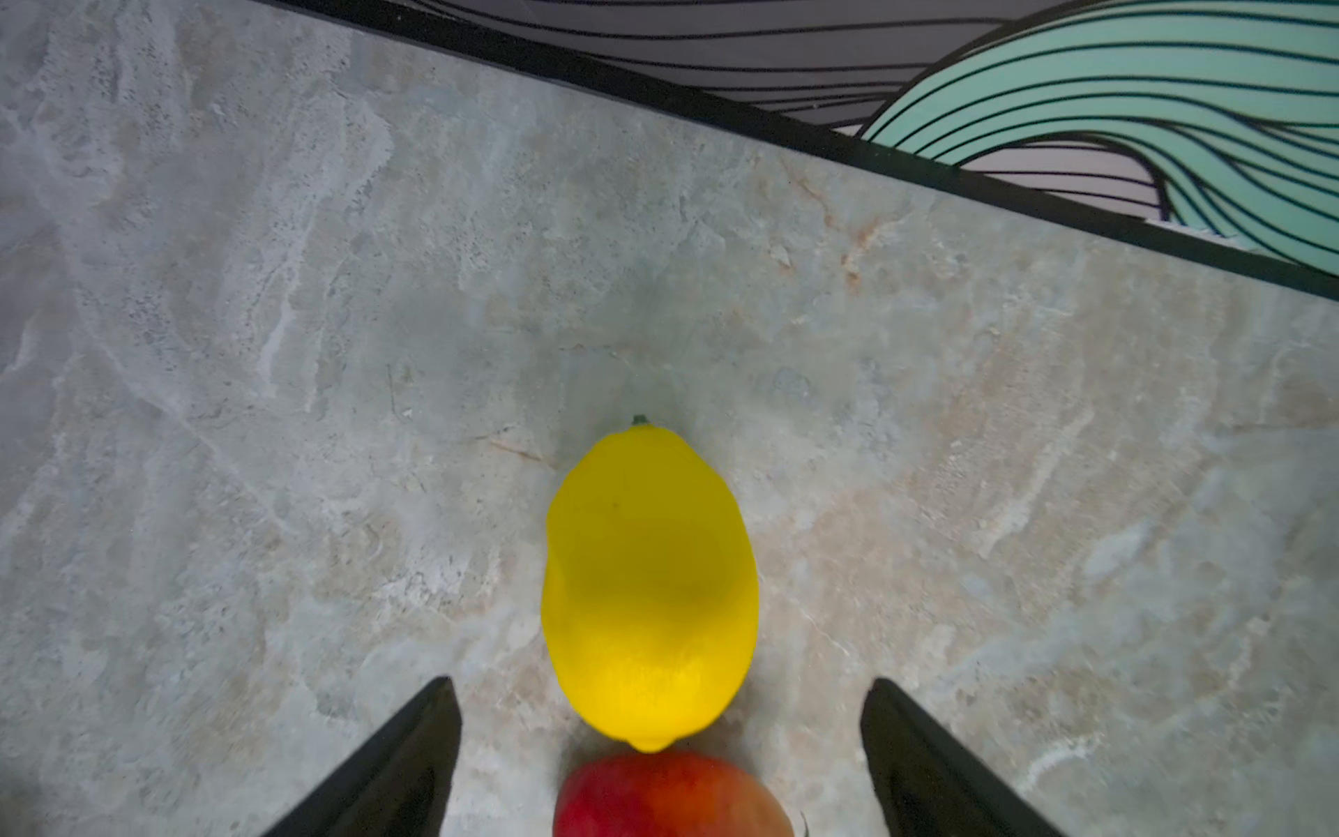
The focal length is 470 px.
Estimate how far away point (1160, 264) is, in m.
0.207
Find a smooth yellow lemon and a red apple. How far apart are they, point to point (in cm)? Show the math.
Smooth yellow lemon: pixel (648, 612), depth ~ 11.8 cm
Red apple: pixel (662, 794), depth ~ 13.9 cm
Difference in the image plane ~ 5.8 cm
Depth difference = 13.9 - 11.8 = 2.1 cm
Straight-line distance = sqrt(difference in the image plane**2 + depth difference**2) = sqrt(5.8**2 + 2.1**2) = 6.2 cm
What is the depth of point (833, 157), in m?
0.202
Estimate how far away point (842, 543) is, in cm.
18.3
